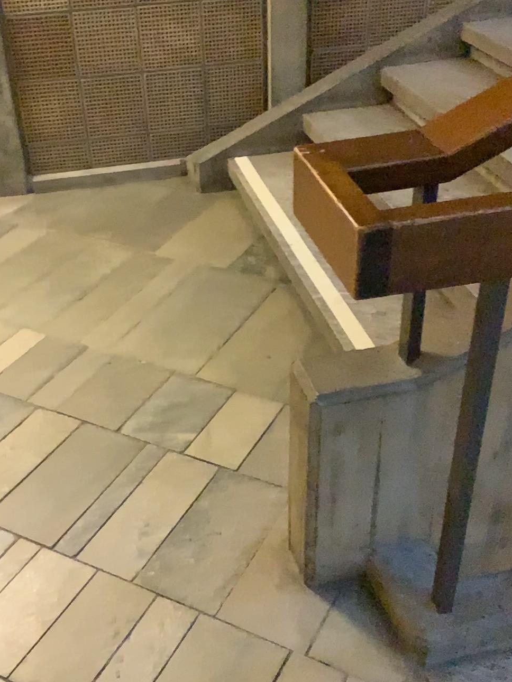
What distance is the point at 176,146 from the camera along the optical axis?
3604mm

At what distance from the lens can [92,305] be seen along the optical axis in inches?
109

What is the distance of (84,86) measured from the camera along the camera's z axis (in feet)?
11.1

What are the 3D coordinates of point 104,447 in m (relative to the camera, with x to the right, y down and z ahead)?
(-0.39, 0.28, 2.18)

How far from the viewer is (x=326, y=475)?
163cm

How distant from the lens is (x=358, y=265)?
3.85ft

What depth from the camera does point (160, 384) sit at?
2403mm

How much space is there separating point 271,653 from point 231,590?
0.58 feet

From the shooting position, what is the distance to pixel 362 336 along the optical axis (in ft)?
7.23

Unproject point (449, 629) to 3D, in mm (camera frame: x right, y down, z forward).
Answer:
(364, 545, 1608)

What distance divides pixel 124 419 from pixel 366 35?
2.12 meters

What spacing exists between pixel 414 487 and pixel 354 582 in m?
0.26

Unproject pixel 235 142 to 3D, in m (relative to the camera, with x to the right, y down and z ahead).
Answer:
(-0.09, -0.84, 3.55)

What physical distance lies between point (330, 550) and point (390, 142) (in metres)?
0.83

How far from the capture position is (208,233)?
3200 millimetres

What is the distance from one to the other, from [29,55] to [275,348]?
1640 millimetres

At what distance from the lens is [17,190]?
3499 millimetres

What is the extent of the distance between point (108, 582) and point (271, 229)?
1510 millimetres
